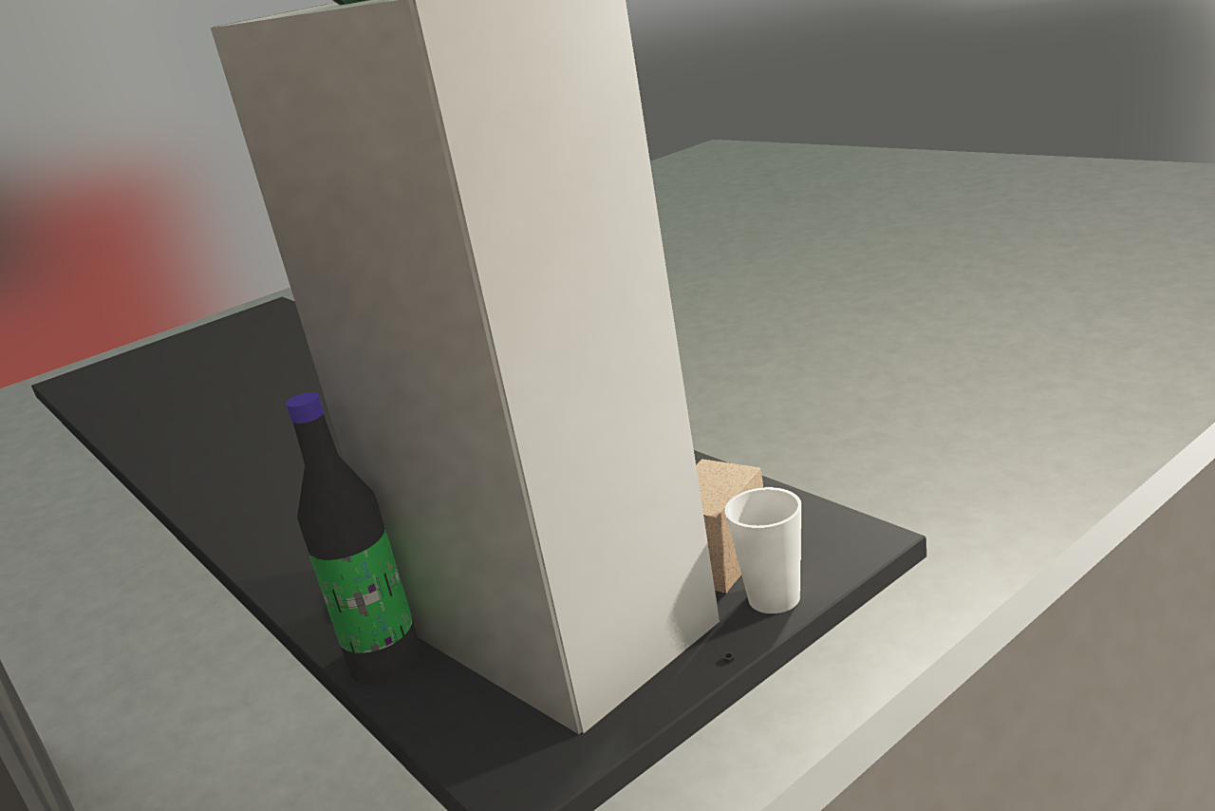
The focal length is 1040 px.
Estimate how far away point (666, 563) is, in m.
0.971
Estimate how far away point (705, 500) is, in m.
1.082
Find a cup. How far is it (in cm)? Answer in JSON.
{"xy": [768, 546], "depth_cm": 100.1}
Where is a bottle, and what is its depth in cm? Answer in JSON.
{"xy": [351, 556], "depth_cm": 98.8}
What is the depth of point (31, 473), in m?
3.755
